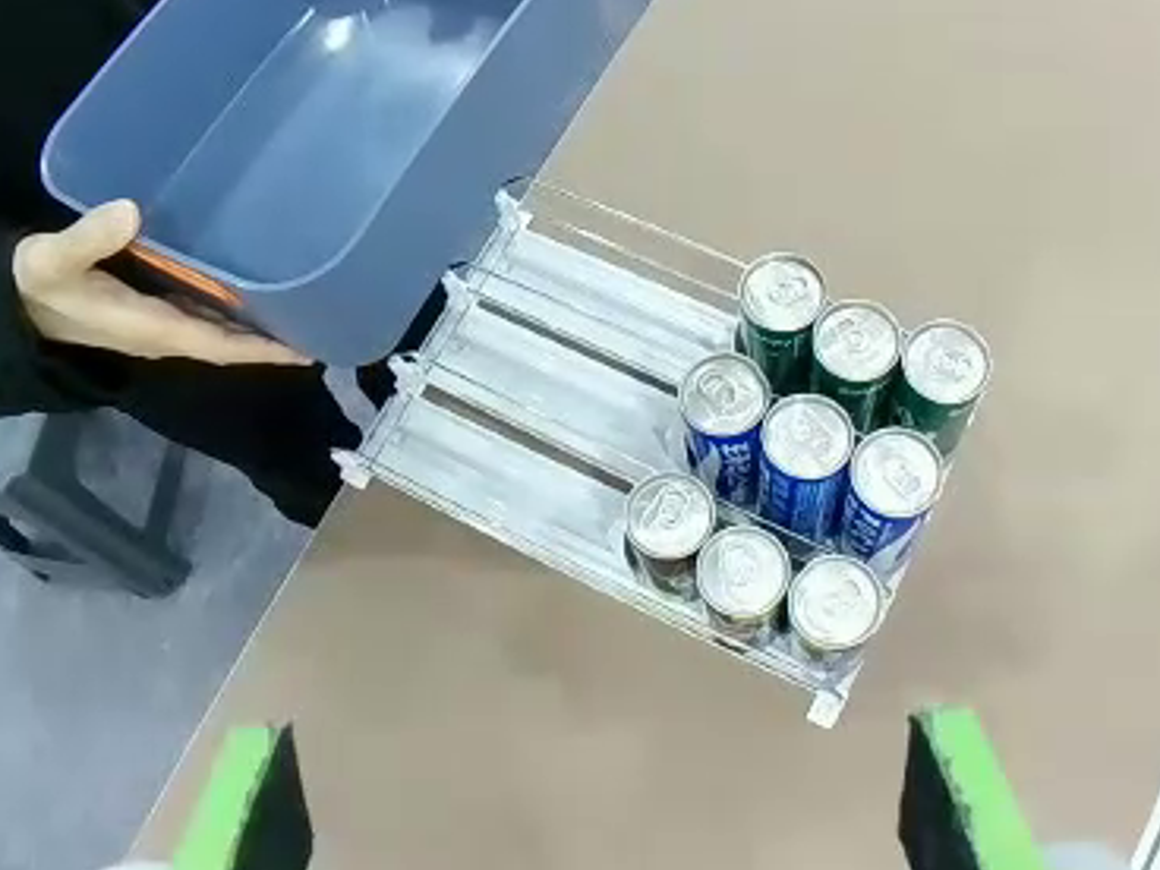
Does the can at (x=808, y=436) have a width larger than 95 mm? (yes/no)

no

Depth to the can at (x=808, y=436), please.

616 mm

